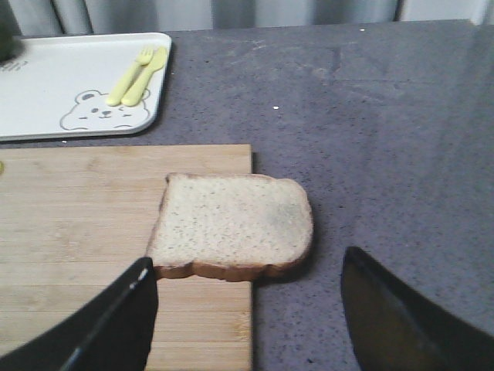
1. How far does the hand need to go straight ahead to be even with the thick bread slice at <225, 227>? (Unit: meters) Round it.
About 0.19 m.
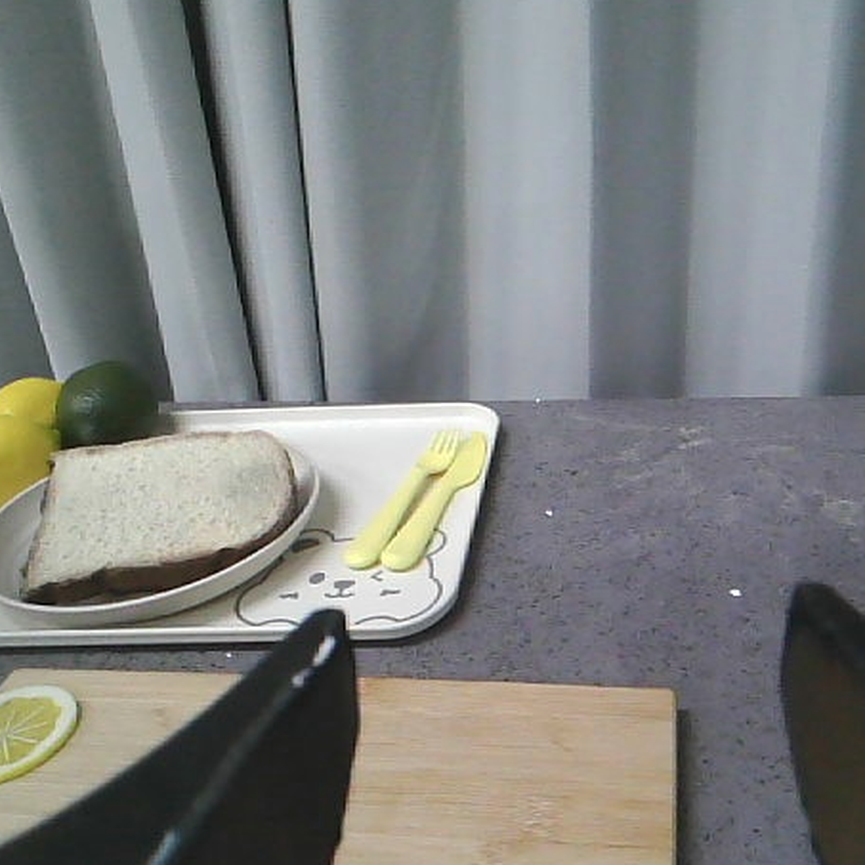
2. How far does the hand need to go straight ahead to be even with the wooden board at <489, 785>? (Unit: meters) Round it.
About 0.21 m.
